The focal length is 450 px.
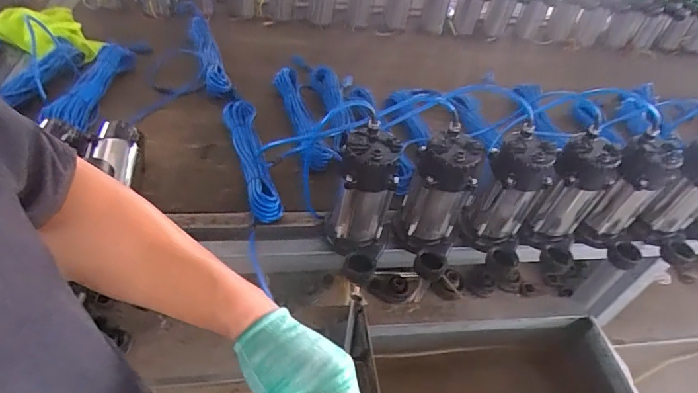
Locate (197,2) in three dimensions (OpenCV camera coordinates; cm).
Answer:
(-43.1, -55.1, 126.9)

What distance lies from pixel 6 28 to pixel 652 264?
1613 mm

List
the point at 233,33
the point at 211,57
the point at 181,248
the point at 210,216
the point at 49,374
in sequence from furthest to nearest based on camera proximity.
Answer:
the point at 233,33 → the point at 211,57 → the point at 210,216 → the point at 181,248 → the point at 49,374

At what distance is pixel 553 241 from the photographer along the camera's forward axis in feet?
2.89

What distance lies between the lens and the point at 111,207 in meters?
0.40

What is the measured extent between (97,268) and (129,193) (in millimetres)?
73

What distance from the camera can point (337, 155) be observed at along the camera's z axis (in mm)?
894

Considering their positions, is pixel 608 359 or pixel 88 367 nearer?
pixel 88 367

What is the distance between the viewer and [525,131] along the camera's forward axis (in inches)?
29.79

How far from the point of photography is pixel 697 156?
81.6cm

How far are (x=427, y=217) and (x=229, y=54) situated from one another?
890 millimetres

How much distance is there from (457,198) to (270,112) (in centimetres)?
75.9

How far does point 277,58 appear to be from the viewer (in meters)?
1.22

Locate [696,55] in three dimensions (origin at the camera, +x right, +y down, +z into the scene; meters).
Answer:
(1.287, -0.523, 1.648)

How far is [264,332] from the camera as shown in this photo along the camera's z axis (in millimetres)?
379

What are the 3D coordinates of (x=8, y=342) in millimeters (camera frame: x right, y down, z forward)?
(-179, 76, 233)

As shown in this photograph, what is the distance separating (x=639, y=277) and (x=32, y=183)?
1.20 metres

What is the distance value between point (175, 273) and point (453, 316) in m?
0.52

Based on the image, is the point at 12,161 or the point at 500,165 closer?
the point at 12,161

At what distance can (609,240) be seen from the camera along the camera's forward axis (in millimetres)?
909

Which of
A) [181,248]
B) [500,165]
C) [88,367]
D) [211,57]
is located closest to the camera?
[88,367]

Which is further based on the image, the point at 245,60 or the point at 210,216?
the point at 245,60

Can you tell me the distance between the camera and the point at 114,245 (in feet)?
1.28
